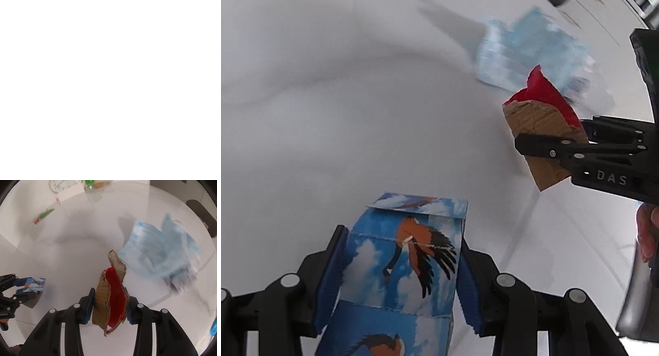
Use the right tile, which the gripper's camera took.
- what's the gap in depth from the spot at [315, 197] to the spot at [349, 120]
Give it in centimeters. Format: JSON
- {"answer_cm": 2.6}
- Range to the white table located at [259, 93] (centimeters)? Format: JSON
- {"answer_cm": 14.7}
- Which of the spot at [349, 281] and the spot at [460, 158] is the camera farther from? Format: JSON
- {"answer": "spot at [460, 158]"}
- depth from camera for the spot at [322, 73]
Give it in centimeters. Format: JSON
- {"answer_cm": 17.4}
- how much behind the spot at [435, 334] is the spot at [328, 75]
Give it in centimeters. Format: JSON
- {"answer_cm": 9.5}
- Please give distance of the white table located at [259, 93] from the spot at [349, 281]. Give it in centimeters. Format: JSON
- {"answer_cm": 15.7}
